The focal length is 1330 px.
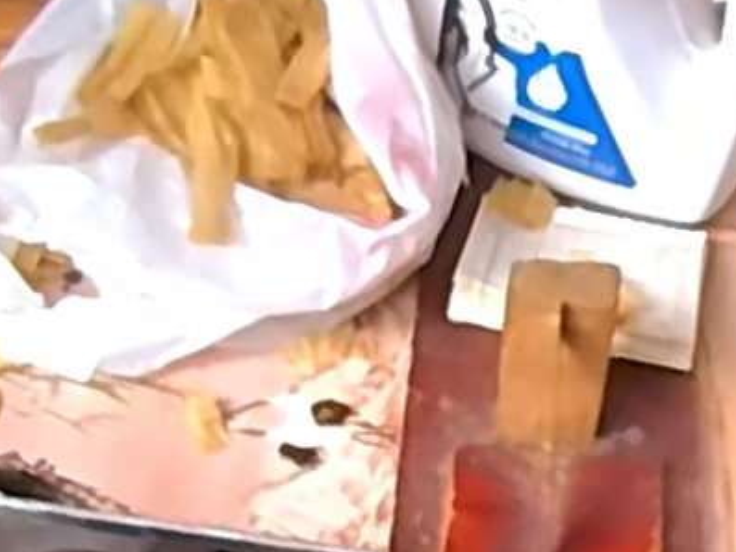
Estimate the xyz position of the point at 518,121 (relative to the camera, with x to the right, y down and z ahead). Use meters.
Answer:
(0.067, -0.069, 0.588)

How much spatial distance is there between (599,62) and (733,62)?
0.054 metres

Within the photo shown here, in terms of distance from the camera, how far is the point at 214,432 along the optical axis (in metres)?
0.556

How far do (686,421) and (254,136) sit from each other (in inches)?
8.49

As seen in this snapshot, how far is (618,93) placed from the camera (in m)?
0.554

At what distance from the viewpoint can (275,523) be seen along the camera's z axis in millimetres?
529

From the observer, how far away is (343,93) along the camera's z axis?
523 mm

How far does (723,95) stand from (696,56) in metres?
0.029

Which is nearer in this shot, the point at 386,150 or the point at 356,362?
the point at 386,150

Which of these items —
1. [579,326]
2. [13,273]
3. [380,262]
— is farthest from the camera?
[13,273]

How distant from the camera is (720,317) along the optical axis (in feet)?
1.911

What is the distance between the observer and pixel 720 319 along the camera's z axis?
1.906 feet

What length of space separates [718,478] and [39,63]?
35.1 cm

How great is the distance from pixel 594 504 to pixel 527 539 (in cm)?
3.0

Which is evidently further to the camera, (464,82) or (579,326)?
(464,82)

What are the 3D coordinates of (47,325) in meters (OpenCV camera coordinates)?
(-0.137, 0.021, 0.573)

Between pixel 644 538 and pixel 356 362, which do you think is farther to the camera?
pixel 356 362

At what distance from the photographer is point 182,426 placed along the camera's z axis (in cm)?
55.9

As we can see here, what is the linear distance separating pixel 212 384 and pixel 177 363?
1.7 centimetres

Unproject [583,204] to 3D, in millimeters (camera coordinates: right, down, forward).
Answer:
(98, -32, 599)

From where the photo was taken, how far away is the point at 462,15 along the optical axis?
22.62 inches

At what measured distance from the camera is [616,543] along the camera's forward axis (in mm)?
487

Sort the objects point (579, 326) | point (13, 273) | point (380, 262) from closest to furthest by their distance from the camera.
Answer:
point (579, 326), point (380, 262), point (13, 273)
